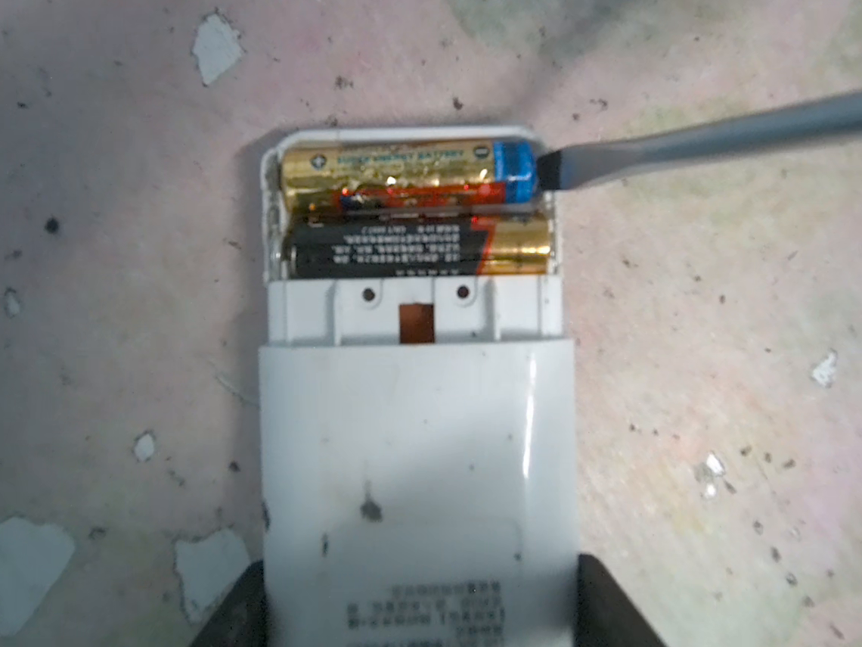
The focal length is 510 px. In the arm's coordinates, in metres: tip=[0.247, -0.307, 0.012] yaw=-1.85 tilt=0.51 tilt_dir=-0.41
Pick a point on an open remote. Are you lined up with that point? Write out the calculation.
Open remote: pixel (417, 458)
Spot straight below the gripper: (414, 581)
Offset right in the image ≈ -0.001 m
Offset up in the image ≈ 0.024 m
Image right, in the arm's axes = (cos(yaw), sin(yaw)) = (cos(-1.85), sin(-1.85)) = (-0.276, -0.961)
Image up, in the arm's axes = (-sin(yaw), cos(yaw)) = (0.961, -0.276)
Move = offset right × image right + offset up × image up = -0.001 × (-0.276, -0.961) + 0.024 × (0.961, -0.276) = (0.023, -0.006) m
New position = tip + move = (0.247, -0.307) + (0.023, -0.006) = (0.270, -0.313) m
Distance to move = √(0.023² + (-0.006)²) = 0.024 m
Lined up (within 0.02 m)? 0.024 ≥ 0.02, so no
